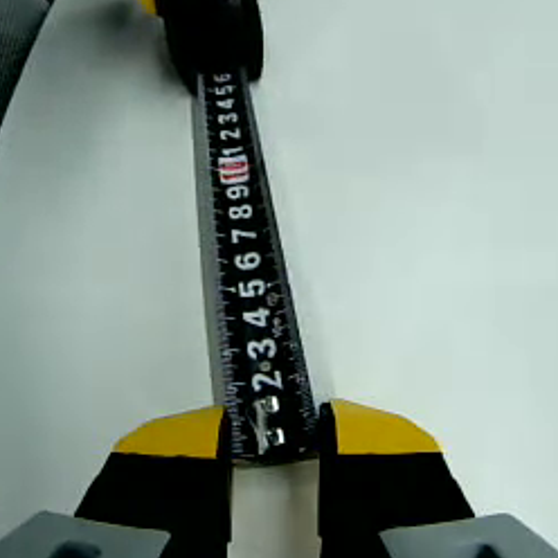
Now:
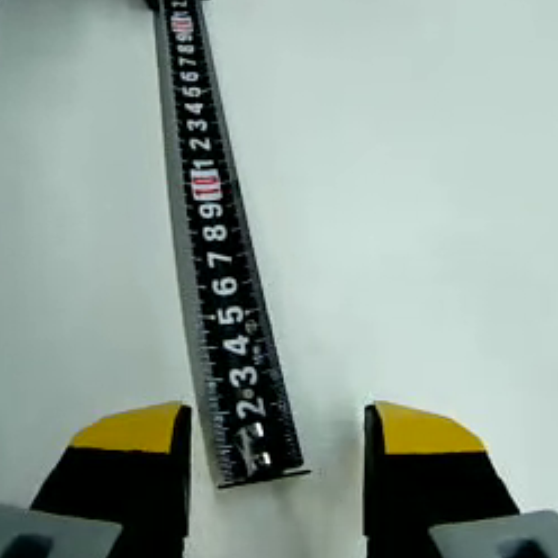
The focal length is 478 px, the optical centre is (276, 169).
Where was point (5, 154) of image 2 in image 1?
[16, 244]
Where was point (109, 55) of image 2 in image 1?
[136, 136]
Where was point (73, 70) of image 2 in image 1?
[96, 152]
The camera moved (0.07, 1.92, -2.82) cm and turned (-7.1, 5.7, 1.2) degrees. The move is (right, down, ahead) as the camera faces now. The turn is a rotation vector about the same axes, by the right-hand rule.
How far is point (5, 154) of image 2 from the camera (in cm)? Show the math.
Same point in image 1: (16, 244)
Lens distortion: too large to triangulate
Estimated depth ~ 19.1 cm
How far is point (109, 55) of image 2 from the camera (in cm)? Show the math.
Same point in image 1: (136, 136)
Lens distortion: too large to triangulate
Estimated depth ~ 22.6 cm
